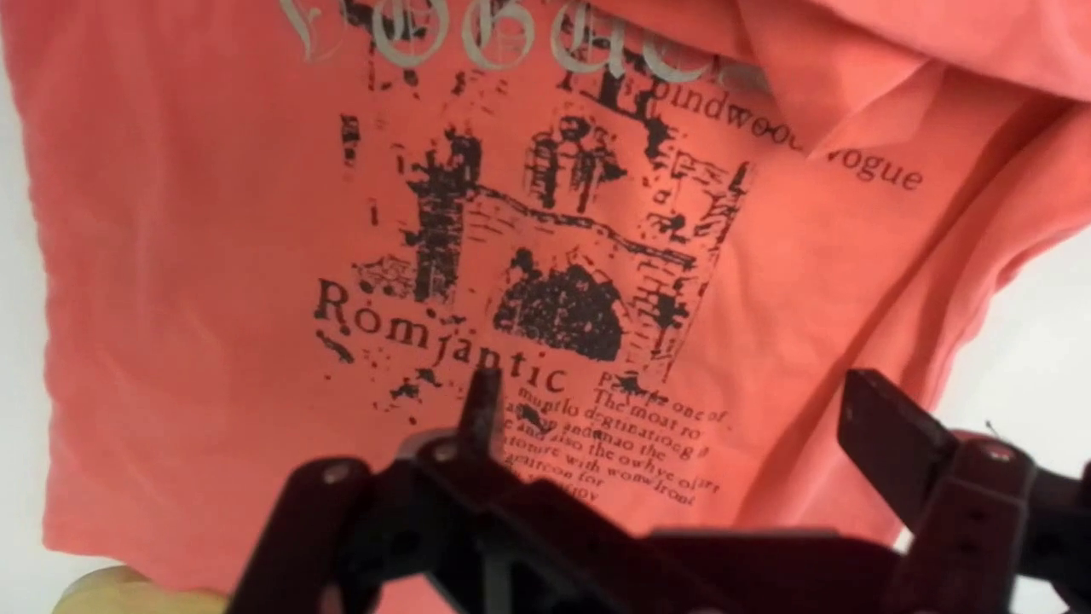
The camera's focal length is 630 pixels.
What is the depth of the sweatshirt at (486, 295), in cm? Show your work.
True size ~ 35.8 cm
Endpoints: (48, 295), (994, 295)
Apparent size = 994 - 48 = 946 px
Distance = focal length * true size / apparent size = 630 * 35.8 / 946 = 23.8 cm
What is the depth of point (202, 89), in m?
0.204
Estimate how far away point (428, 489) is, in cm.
10.9
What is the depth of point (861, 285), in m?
0.219
